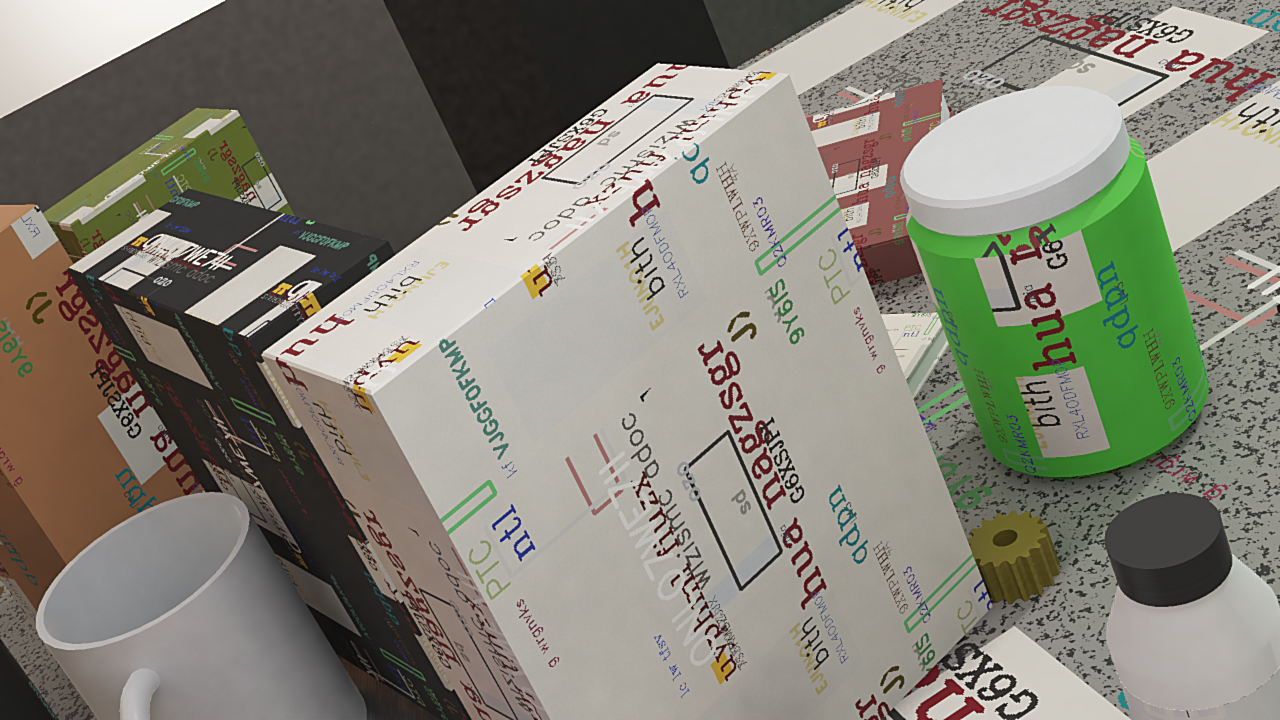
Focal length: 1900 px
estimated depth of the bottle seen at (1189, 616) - 48.5 cm
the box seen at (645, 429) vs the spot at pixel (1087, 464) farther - the spot at pixel (1087, 464)
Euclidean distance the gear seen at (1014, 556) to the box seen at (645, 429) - 16.7 cm
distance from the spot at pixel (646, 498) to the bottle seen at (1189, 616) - 15.4 cm
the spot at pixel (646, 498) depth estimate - 54.7 cm
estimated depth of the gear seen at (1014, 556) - 64.3 cm
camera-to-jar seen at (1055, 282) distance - 64.2 cm
